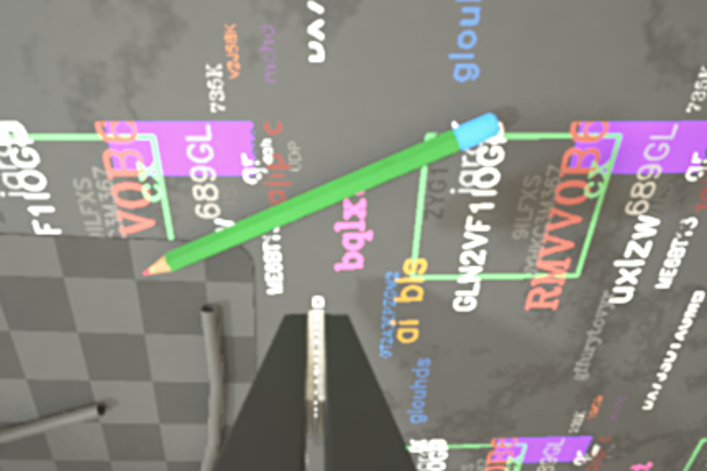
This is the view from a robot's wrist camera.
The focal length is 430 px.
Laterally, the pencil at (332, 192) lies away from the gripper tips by 0.2 inches right.
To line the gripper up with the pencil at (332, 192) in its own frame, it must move 1.0 inches up.
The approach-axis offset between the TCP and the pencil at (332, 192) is 1.5 inches.
